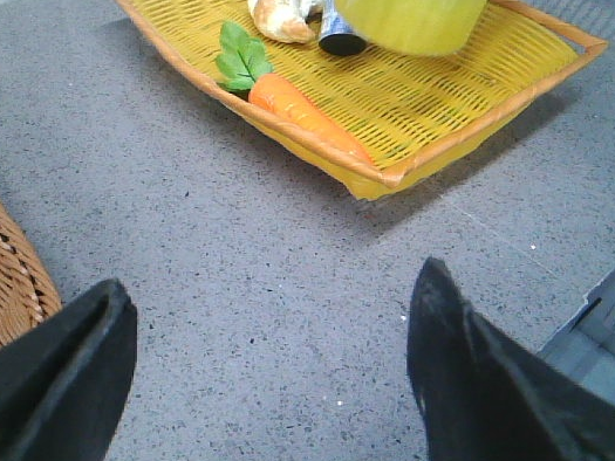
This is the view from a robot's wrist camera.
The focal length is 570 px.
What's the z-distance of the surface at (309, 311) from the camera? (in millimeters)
roughly 365 millimeters
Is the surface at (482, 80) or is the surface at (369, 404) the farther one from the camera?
the surface at (482, 80)
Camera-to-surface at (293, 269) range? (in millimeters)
roughly 387 millimeters
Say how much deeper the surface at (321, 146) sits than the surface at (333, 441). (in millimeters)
roughly 48 millimeters
